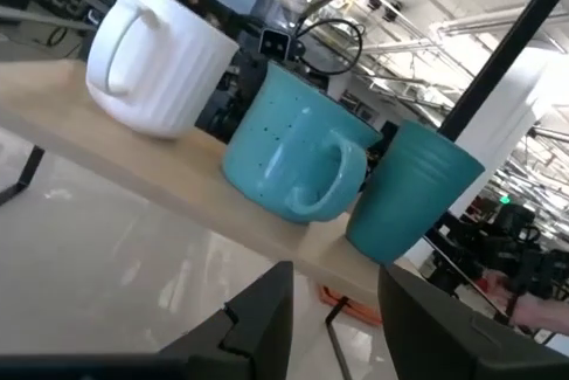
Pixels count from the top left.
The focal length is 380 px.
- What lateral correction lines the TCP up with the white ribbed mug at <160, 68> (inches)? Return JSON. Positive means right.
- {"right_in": -4.3}
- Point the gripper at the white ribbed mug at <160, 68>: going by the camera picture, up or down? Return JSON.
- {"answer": "up"}
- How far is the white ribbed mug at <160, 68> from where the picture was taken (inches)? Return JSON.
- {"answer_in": 10.1}
